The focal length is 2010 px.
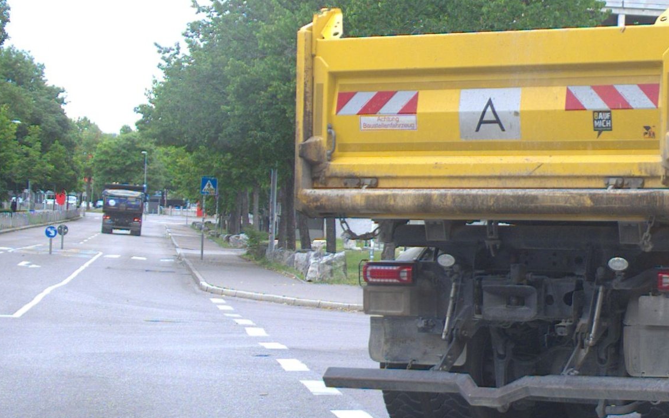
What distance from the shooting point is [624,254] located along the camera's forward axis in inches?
454

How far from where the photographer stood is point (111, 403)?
16021mm

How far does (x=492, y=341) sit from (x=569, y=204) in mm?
1875

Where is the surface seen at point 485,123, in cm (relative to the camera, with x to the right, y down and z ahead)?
(86, -49, 1145)

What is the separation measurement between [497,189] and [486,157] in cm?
21

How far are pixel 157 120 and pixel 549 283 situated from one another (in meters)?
56.6

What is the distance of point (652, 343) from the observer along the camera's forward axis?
38.0 ft

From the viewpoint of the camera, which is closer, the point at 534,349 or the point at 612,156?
the point at 612,156

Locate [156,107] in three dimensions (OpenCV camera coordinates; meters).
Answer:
(-6.07, -3.42, 69.11)

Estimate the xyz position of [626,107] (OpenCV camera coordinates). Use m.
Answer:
(1.59, -0.55, 10.94)

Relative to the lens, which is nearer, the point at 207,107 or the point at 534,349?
the point at 534,349

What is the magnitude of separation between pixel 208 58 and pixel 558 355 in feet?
163

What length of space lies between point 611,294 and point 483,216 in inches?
34.9

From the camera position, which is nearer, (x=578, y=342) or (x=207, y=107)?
(x=578, y=342)

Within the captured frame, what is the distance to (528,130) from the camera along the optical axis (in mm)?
11232

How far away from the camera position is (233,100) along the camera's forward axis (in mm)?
60220

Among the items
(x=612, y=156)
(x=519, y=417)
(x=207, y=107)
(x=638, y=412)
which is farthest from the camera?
(x=207, y=107)

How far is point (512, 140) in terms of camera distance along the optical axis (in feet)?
37.2

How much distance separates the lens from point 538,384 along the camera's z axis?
491 inches

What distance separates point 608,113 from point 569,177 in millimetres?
410

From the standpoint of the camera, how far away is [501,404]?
37.3 feet

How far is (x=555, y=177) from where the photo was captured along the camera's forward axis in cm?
1117

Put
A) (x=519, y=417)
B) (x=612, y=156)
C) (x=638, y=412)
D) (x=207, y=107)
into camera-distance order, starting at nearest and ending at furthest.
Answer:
(x=612, y=156) < (x=638, y=412) < (x=519, y=417) < (x=207, y=107)
